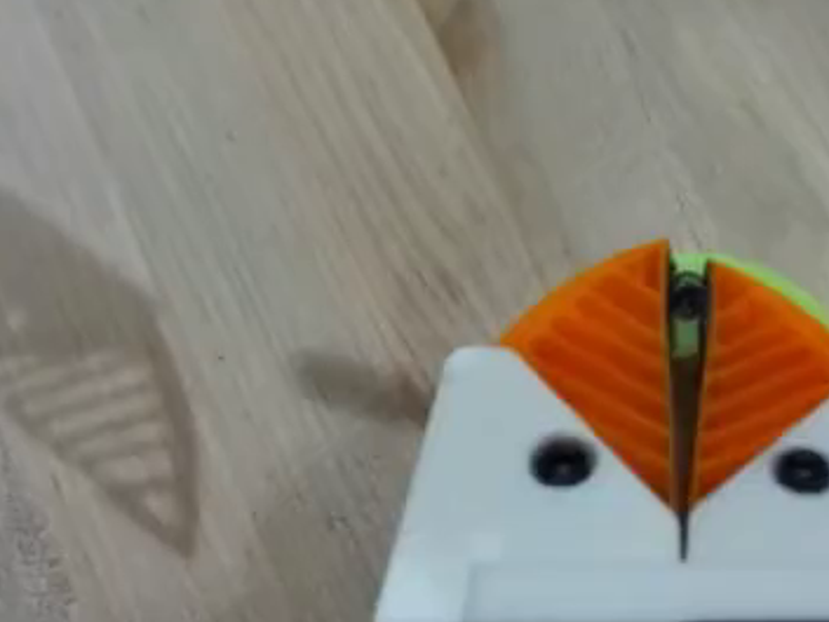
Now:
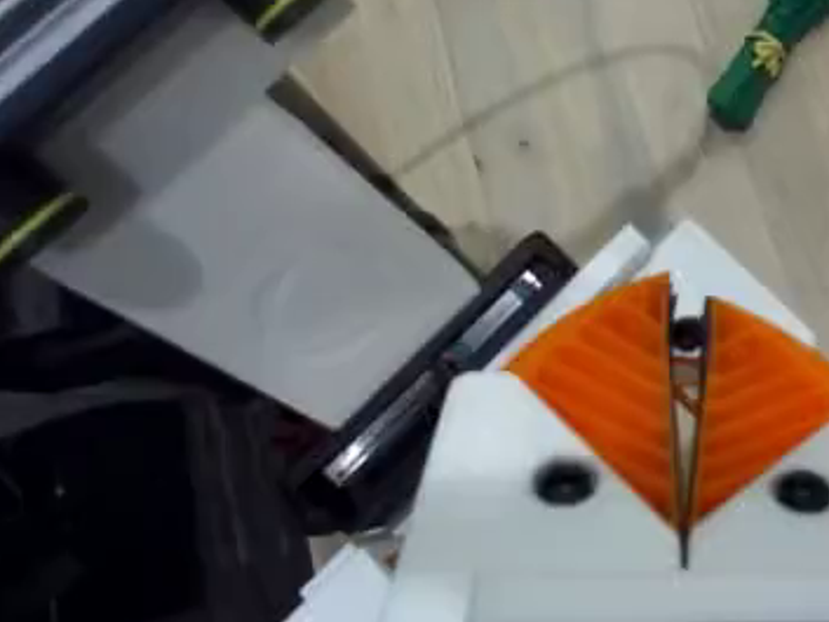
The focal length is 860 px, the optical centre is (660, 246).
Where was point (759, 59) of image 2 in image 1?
out of view
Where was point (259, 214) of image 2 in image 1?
out of view
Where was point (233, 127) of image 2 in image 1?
out of view
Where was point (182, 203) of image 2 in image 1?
out of view
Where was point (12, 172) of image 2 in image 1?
moved
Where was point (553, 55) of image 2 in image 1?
out of view
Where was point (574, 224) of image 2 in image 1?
out of view
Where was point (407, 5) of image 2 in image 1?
out of view
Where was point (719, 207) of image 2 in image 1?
out of view
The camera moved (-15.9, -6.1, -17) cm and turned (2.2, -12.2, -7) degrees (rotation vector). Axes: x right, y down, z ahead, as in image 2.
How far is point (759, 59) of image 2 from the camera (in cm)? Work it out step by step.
In image 1: out of view, so can't triangulate
Depth ≈ 42.9 cm
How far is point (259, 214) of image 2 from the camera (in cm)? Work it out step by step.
In image 1: out of view, so can't triangulate
Depth ≈ 18.9 cm
